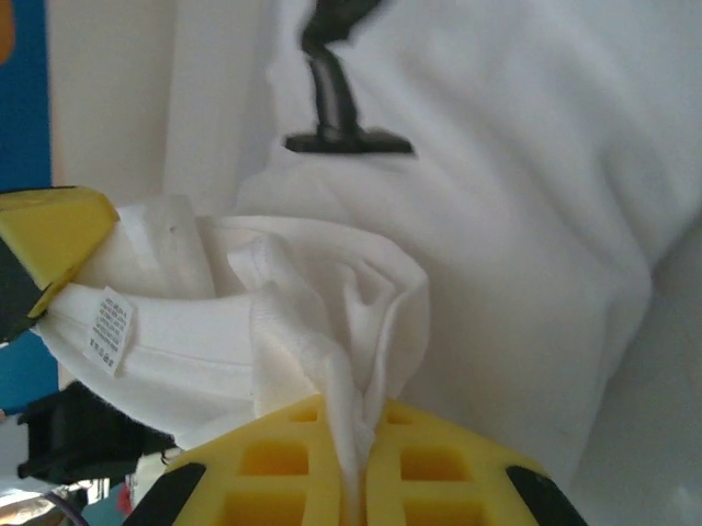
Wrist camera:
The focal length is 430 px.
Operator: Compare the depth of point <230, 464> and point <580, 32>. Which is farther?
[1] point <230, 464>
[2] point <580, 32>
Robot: [2] point <580, 32>
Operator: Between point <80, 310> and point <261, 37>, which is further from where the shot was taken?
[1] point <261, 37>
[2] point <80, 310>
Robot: [1] point <261, 37>
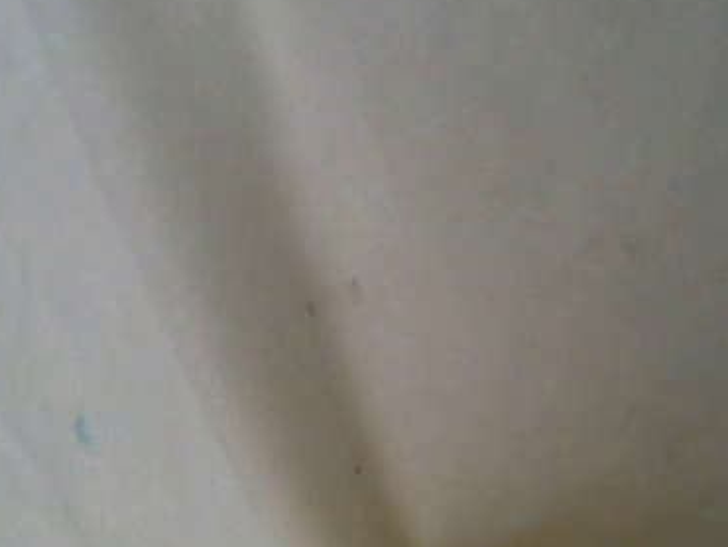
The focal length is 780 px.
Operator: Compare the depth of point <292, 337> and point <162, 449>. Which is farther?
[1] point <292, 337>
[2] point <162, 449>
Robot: [2] point <162, 449>
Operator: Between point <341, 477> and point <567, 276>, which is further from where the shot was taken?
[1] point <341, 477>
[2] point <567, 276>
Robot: [1] point <341, 477>
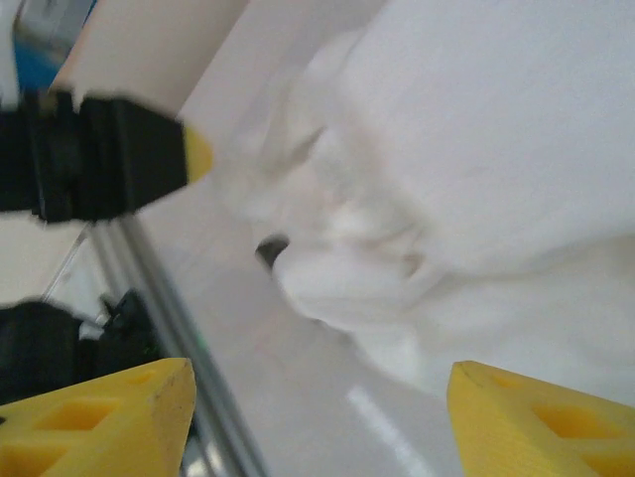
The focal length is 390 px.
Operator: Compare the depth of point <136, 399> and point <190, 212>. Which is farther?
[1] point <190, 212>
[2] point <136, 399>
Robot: [1] point <190, 212>
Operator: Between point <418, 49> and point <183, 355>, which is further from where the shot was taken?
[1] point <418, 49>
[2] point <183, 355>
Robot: [2] point <183, 355>
